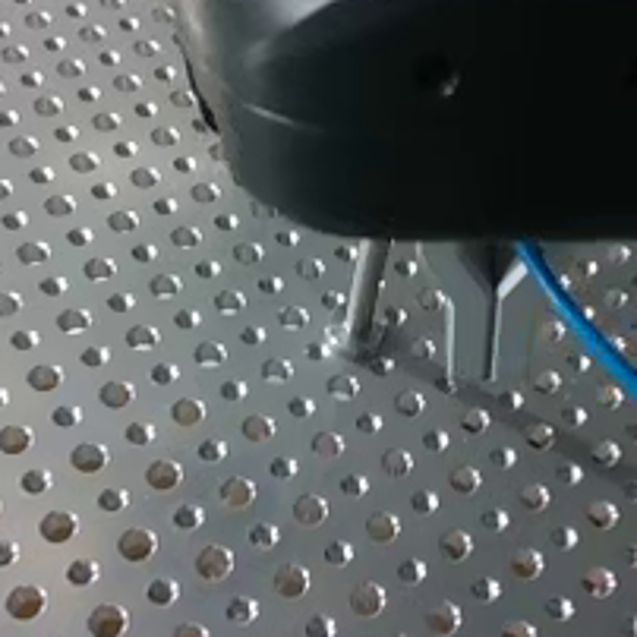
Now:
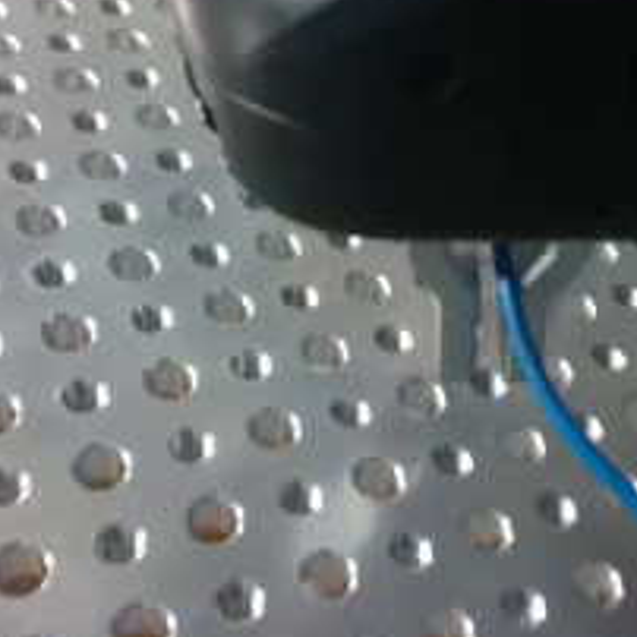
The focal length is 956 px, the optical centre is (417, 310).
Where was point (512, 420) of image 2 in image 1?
[357, 579]
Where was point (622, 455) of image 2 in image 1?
[439, 586]
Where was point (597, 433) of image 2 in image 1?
[420, 571]
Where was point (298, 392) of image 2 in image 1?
[200, 602]
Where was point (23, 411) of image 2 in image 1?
out of view
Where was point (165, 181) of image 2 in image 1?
[66, 440]
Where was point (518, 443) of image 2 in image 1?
[364, 597]
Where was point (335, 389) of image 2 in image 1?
[227, 591]
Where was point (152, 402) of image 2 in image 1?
out of view
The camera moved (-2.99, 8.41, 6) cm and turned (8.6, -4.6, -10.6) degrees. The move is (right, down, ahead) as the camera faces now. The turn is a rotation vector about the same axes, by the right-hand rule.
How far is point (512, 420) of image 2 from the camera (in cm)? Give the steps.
In image 1: (357, 579)
Lens distortion: small
Without the rotation = (357, 579) rotated by (-8.6, 4.6, 10.6) degrees = (368, 730)
Disparity in y = 730 - 420 = 310 px
Pixels from centre = 730 - 310 = 420 px
Depth = (focal length * move down - pixels from centre * move ahead) / disparity = (956 * 8.41 - 420 * 6) / 310 = (8039.96 - 2520) / 310 = 5519.96 / 310 = 17.8 cm
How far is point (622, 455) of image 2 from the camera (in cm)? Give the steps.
In image 1: (439, 586)
Lens distortion: small
Without the rotation = (439, 586) rotated by (-8.6, 4.6, 10.6) degrees = (451, 757)
Disparity in y = 757 - 455 = 302 px
Pixels from centre = 757 - 310 = 447 px
Depth = (focal length * move down - pixels from centre * move ahead) / disparity = (956 * 8.41 - 447 * 6) / 302 = (8039.96 - 2682) / 302 = 5357.96 / 302 = 17.7 cm
